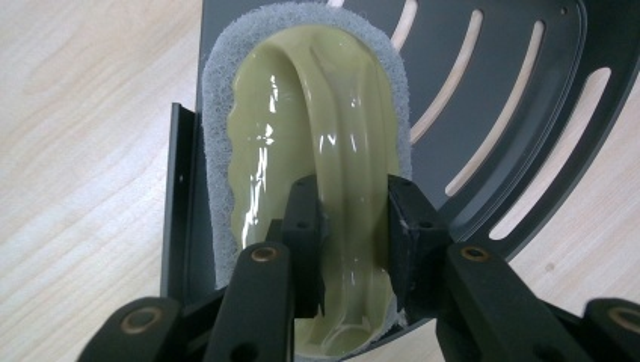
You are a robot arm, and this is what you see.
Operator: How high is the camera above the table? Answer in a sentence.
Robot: The camera is at 18.2cm.
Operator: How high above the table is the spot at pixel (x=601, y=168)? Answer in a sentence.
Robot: Its height is 0.0cm.
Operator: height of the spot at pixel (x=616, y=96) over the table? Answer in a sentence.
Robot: Its height is 3.6cm.
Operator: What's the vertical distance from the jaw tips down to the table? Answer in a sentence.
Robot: The drop is 7.3cm.
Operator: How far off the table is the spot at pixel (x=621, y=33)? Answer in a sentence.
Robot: Its height is 2.5cm.
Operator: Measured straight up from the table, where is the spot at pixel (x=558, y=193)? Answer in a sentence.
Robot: It's 3.7cm up.
